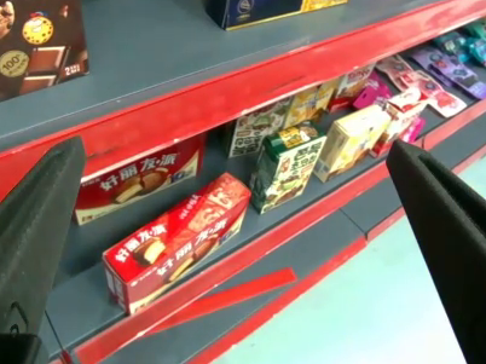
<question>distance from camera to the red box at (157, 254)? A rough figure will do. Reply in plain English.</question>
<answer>It's roughly 49 cm from the lens.</answer>
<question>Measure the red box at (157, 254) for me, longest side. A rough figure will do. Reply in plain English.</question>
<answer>Roughly 23 cm at its longest.</answer>
